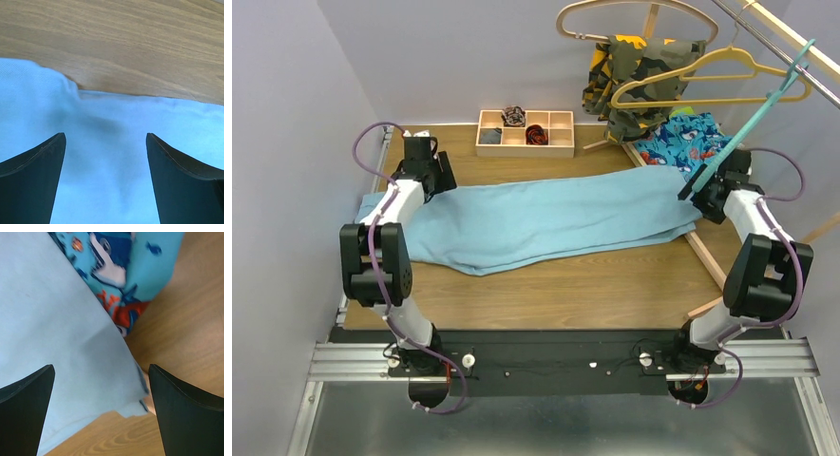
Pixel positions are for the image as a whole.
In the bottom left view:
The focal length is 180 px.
Tell me the distance from the viewpoint to the shark-print cloth located at (111, 264).
5.8 inches
Is the arm lined up on the shark-print cloth located at (111, 264), give or take 1 inch? Reply YES or NO.
NO
